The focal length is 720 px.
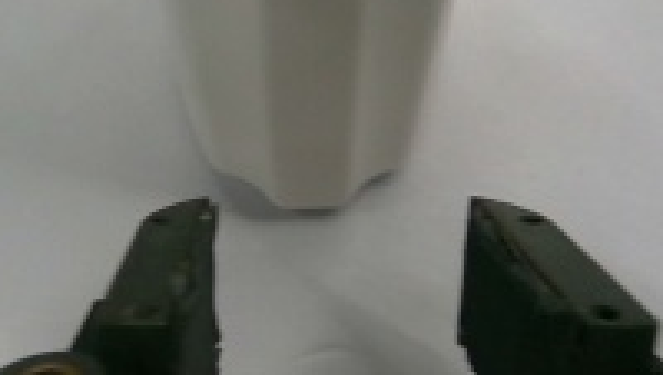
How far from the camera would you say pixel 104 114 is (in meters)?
0.156

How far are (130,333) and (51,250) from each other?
0.257 ft

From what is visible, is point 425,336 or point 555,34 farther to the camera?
point 555,34

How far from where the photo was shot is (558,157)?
152 mm

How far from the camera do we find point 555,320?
7.5cm

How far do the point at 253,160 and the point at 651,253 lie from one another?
0.078m

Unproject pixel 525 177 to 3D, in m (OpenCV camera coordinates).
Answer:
(0.039, -0.002, 0.150)

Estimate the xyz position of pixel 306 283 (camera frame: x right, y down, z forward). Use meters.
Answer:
(-0.005, 0.018, 0.137)

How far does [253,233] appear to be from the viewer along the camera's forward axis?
142 millimetres

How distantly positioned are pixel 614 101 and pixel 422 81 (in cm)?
5.3

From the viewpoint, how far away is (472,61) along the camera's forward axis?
165mm

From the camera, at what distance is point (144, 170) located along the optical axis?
0.487 feet

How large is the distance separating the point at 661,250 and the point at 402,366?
5.5 centimetres

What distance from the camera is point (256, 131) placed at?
0.127 metres

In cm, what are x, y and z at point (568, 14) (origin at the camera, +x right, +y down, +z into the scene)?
(5.4, -3.9, 17.2)

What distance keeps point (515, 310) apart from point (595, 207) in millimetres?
71

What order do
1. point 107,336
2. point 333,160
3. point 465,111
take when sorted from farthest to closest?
1. point 465,111
2. point 333,160
3. point 107,336

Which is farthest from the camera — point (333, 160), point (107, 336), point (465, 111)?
point (465, 111)

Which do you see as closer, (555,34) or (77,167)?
(77,167)

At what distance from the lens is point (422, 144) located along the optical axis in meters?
0.153

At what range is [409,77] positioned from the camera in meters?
0.126

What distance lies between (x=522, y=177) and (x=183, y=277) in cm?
9.0

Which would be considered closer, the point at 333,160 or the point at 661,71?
the point at 333,160
